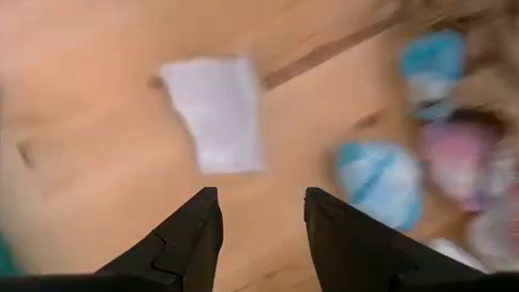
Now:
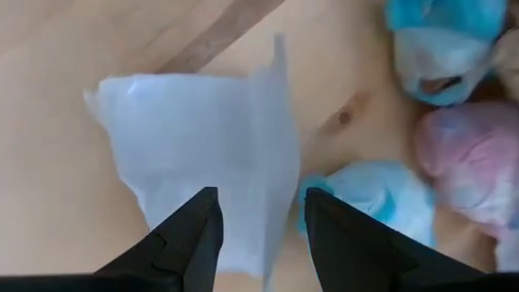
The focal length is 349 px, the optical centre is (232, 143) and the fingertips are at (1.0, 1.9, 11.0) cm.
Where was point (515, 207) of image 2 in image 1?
[475, 185]
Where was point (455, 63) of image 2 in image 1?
[435, 91]
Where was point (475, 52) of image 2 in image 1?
[448, 84]
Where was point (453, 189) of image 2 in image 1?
[436, 169]
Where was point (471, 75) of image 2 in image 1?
[446, 101]
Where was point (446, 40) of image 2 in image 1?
[431, 76]
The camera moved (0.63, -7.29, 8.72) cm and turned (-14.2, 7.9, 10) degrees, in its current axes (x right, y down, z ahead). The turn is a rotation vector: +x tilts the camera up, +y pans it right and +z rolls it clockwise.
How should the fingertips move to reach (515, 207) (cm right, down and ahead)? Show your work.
Same point in image 1: (475, 185)
Lens distortion: small
With the camera's turn undone = (475, 185) rotated by (14.2, -7.9, -10) degrees = (408, 62)
Parallax in y = 62 - 207 = -145 px
Pixels from centre = 62 - 143 = -81 px
Depth = (focal length × move down - pixels from centre × move ahead) / parallax = (349 × (-7.29) - (-81) × 8.72) / (-145) = (-2544.21 - (-706.32)) / (-145) = -1837.89 / (-145) = 12.7 cm
Right of the camera ≈ 10.5 cm
Down from the camera ≈ 2.3 cm
From the fingertips = (right, down, depth) - fingertips = (10.5, 2.3, 12.7) - (1.0, 1.9, 11.0) = (9.5, 0.4, 1.7) cm
Between the fingers? no
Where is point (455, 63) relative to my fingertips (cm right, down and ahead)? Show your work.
Same point in image 1: (435, 91)
Lens distortion: small
With the camera's turn undone = (435, 91) rotated by (14.2, -7.9, -10) degrees = (369, -28)
Parallax in y = -28 - 63 = -91 px
Pixels from centre = -28 - 143 = -171 px
Depth = (focal length × move down - pixels from centre × move ahead) / parallax = (349 × (-7.29) - (-171) × 8.72) / (-91) = (-2544.21 - (-1491.12)) / (-91) = -1053.09 / (-91) = 11.6 cm
Right of the camera = (x - centre x) × depth / focal length = (455 - 232) × 11.6 / 349 = 7.4 cm
Down from the camera = (y - centre y) × depth / focal length = (63 - 143) × 11.6 / 349 = -2.7 cm
From the fingertips = (right, down, depth) - fingertips = (7.4, -2.7, 11.6) - (1.0, 1.9, 11.0) = (6.4, -4.6, 0.6) cm
Between the fingers? no
